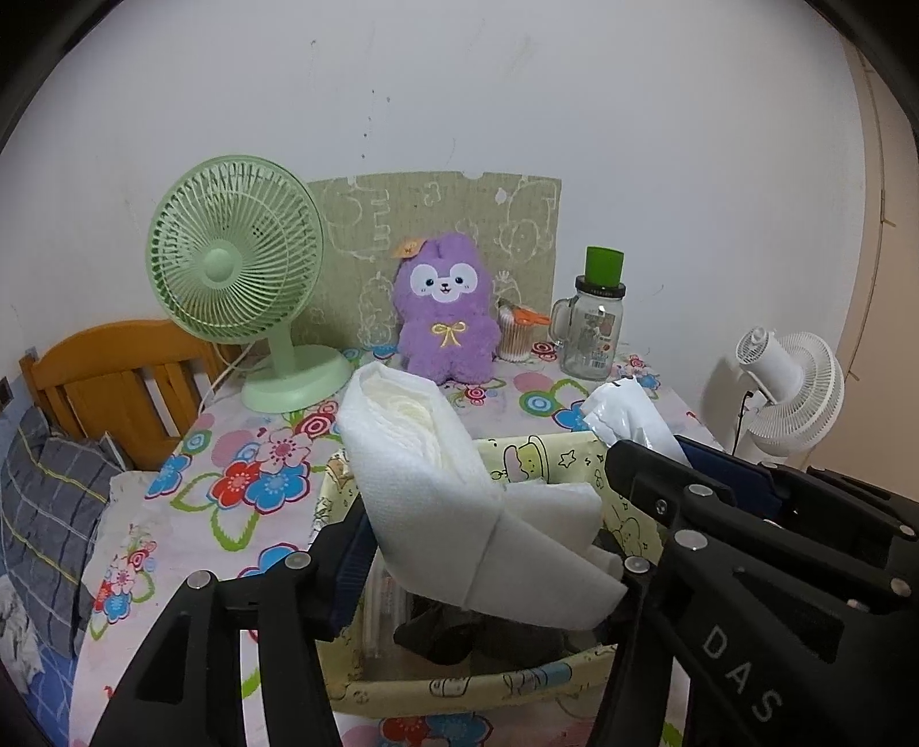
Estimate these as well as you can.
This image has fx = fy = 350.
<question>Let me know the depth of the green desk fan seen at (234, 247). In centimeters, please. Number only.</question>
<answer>26.9</answer>
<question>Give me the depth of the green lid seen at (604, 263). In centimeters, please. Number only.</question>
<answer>41.5</answer>
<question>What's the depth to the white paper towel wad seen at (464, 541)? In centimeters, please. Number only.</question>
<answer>7.2</answer>
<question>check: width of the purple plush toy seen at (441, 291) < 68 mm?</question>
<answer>nope</answer>
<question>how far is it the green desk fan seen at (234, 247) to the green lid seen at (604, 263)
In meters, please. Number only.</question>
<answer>0.436</answer>
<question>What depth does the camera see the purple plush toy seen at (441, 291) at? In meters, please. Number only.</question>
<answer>0.453</answer>
